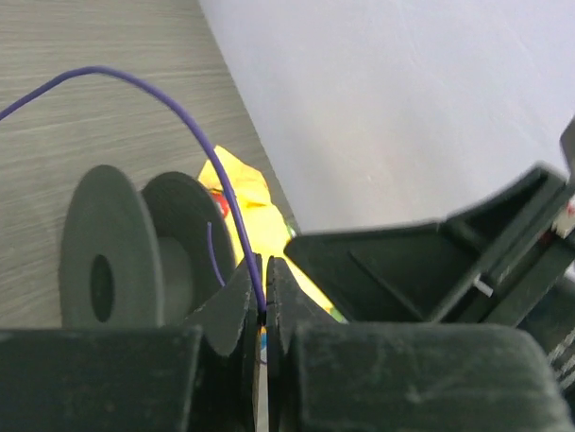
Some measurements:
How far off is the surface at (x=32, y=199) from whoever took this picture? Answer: Approximately 39.6 cm
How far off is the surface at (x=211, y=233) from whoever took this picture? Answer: Approximately 31.6 cm
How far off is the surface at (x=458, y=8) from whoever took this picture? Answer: Approximately 48.1 cm
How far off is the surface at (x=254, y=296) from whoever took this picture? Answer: Approximately 10.7 cm
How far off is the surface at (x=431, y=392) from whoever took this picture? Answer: Approximately 3.2 cm
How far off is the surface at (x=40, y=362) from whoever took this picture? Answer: Approximately 3.2 cm
